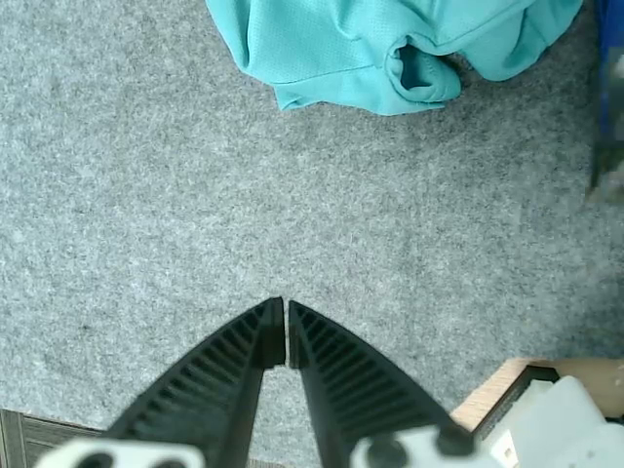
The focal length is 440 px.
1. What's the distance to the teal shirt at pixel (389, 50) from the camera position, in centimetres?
about 17.8 centimetres
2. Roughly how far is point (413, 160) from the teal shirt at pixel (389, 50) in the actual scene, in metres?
about 0.064 metres
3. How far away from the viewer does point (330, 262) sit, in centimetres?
about 24.8 centimetres
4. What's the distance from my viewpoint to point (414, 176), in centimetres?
about 22.8 centimetres
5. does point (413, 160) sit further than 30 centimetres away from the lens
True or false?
false
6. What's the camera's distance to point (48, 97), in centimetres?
about 27.9 centimetres
